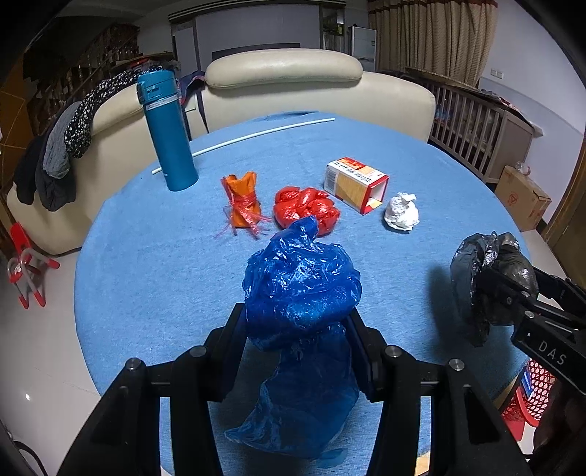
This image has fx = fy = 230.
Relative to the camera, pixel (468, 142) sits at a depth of one hundred thirty-five centimetres.
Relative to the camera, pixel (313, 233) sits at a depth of twelve centimetres.
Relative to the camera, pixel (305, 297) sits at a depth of ten centimetres.
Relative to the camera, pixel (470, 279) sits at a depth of fourteen centimetres.
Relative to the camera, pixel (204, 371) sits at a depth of seven centimetres.
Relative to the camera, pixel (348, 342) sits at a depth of ten centimetres.
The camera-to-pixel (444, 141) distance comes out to one hundred sixty-six centimetres.
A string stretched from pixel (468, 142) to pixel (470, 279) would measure two hundred ten centimetres.
